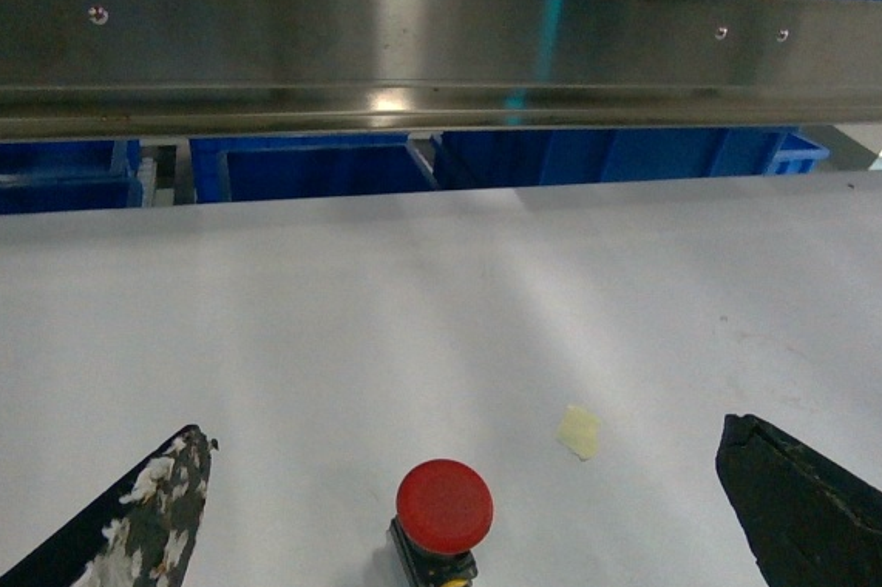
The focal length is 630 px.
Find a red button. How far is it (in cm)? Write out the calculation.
Location: (442, 498)
Opposite edges: (444, 459), (444, 555)
Apparent size = 555 - 459 = 96 px
Physical size ≈ 3.7 cm
Depth = focal length × physical size / apparent size = 630 × 3.7 / 96 = 24.3 cm
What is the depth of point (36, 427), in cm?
32.0
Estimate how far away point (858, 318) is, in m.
0.483
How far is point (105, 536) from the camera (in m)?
0.073
